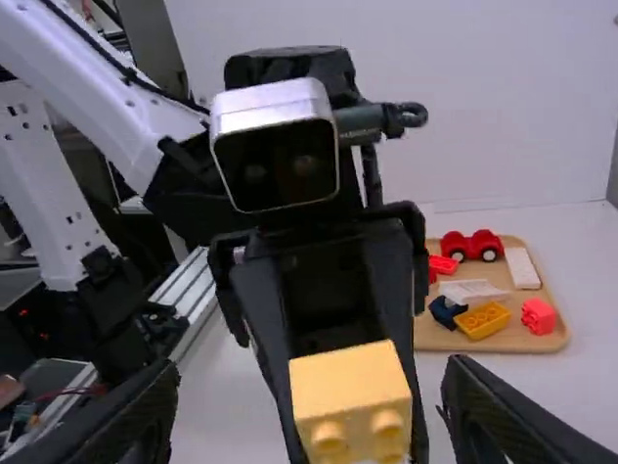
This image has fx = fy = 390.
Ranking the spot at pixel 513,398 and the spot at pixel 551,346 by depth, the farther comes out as the spot at pixel 551,346.
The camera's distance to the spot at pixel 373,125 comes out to 14.0 cm.
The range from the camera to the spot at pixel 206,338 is 58.4 cm.
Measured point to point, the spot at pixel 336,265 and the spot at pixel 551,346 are 40.5 cm apart.
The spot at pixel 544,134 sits 69.4 cm from the camera.
